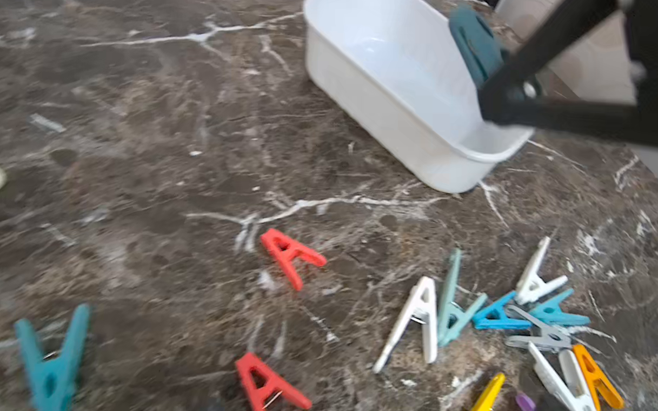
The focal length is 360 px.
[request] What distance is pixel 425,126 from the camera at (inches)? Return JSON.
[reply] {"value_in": 11.6}
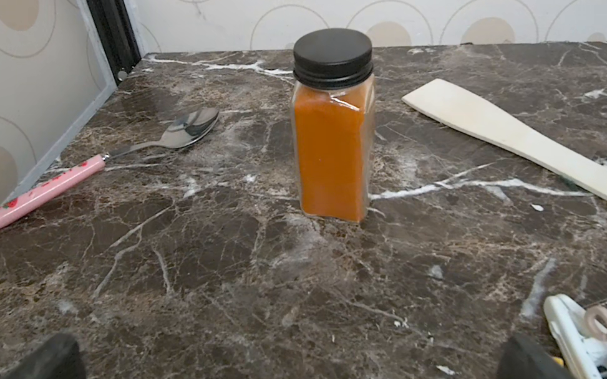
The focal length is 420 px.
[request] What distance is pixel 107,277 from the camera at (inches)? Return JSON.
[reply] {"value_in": 10.2}
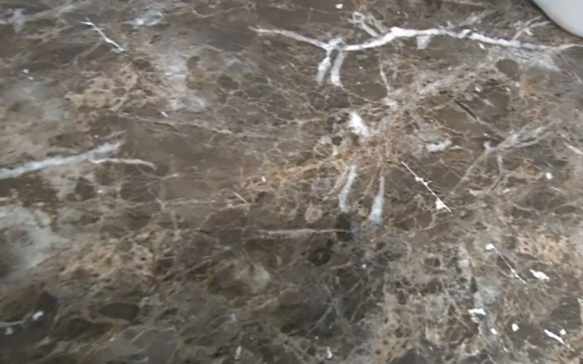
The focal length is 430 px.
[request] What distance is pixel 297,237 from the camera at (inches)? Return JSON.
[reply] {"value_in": 8.0}
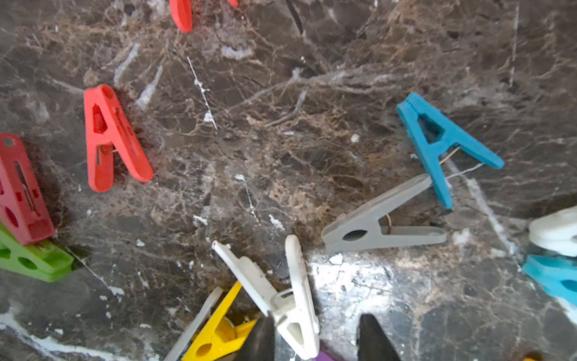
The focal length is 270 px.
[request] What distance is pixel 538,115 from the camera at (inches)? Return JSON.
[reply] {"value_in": 4.2}
